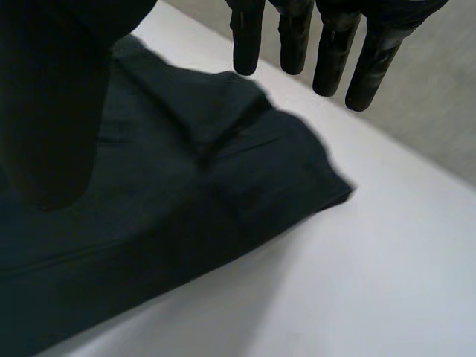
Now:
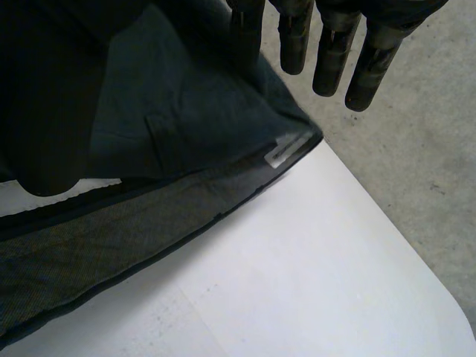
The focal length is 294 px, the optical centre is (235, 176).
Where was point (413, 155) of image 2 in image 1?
[448, 101]
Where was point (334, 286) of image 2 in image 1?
[381, 251]
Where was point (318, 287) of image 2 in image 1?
[364, 255]
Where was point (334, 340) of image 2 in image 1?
[387, 297]
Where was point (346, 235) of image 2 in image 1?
[390, 201]
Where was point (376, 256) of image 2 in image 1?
[429, 213]
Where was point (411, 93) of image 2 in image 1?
[425, 41]
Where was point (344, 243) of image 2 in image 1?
[388, 209]
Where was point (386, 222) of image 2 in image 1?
[439, 175]
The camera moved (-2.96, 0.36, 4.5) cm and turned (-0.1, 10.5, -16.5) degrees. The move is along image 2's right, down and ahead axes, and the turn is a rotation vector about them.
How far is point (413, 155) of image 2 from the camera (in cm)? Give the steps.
Match in image 1: (448, 101)
Lens distortion: small
With the camera's turn undone = (448, 101) rotated by (0.1, -10.5, 16.5) degrees = (386, 158)
Parallax in x = 386 − 413 = -27 px
Pixels from centre = 386 − 235 = 151 px
Depth = (focal length × move right − pixels from centre × move ahead) ÷ parallax = (294 × (-2.96) − 151 × 4.5) ÷ (-27) = (-870.24 − 679.5) ÷ (-27) = -1549.74 ÷ (-27) = 57.4 cm
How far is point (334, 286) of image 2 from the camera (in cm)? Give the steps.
Match in image 1: (381, 251)
Lens distortion: small
With the camera's turn undone = (381, 251) rotated by (0.1, -10.5, 16.5) degrees = (295, 274)
Parallax in x = 295 − 334 = -39 px
Pixels from centre = 295 − 235 = 60 px
Depth = (focal length × move right − pixels from centre × move ahead) ÷ parallax = (294 × (-2.96) − 60 × 4.5) ÷ (-39) = (-870.24 − 270) ÷ (-39) = -1140.24 ÷ (-39) = 29.2 cm
